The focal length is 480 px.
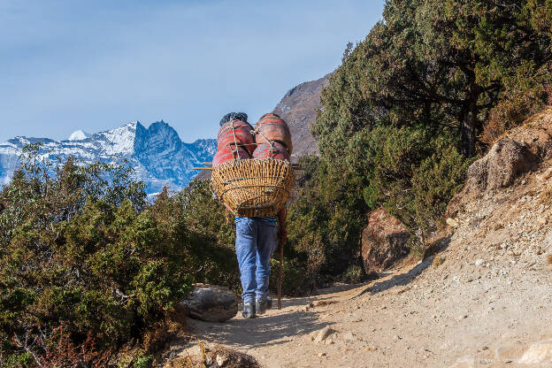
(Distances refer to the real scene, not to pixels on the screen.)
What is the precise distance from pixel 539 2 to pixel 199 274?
1143 cm

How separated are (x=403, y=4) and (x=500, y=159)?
1323cm

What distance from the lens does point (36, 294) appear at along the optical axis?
5445 millimetres

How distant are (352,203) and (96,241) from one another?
1230 cm

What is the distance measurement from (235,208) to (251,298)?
1.35m

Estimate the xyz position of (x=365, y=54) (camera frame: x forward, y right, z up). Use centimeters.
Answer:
(1833, 342, 494)

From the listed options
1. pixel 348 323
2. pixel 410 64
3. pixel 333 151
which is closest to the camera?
pixel 348 323

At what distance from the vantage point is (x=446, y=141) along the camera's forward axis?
41.0ft

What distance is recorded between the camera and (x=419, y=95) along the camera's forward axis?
18.1 m

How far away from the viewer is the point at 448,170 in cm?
1099

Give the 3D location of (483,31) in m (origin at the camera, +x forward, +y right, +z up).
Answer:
(13.89, 5.99, 4.41)

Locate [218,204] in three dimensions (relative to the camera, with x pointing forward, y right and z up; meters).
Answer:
(13.98, -1.69, -0.60)

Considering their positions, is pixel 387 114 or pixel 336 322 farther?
pixel 387 114

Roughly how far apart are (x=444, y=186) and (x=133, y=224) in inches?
288

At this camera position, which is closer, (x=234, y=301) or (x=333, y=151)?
(x=234, y=301)

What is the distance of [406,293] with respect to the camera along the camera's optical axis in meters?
6.94

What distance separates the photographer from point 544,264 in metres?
5.75

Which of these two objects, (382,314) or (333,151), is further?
(333,151)

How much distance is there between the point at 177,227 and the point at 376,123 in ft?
49.5

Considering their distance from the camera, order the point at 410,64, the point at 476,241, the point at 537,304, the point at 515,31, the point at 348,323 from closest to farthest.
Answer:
the point at 537,304
the point at 348,323
the point at 476,241
the point at 515,31
the point at 410,64

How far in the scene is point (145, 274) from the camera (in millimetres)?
5719

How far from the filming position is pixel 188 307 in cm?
667

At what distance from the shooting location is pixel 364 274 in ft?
53.9
